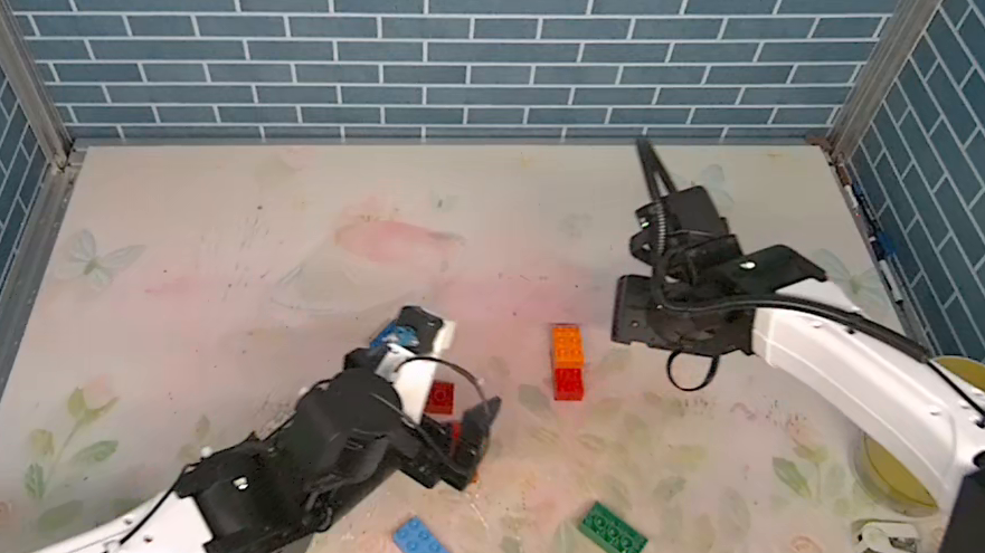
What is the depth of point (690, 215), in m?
0.694
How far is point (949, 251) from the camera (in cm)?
103.7
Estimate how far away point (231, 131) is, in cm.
126.0
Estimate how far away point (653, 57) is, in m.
1.151
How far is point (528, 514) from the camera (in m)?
0.884
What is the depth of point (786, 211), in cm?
117.7
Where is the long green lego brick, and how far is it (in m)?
(626, 544), 0.851 m
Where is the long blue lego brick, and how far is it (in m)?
(414, 537), 0.853 m
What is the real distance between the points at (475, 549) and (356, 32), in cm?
66.4
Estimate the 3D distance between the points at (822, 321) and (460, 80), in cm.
71.1
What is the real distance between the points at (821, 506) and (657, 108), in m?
0.586
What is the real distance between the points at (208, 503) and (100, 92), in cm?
82.1
